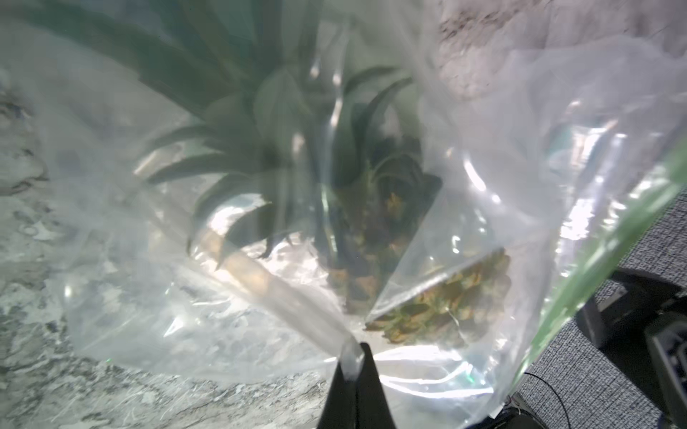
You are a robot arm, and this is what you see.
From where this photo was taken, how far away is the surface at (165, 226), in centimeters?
13.7
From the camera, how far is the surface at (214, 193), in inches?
5.5
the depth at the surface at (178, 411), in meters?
0.205
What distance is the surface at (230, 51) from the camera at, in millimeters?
113
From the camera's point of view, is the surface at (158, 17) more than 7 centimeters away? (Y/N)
Y
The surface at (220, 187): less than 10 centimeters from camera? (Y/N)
N
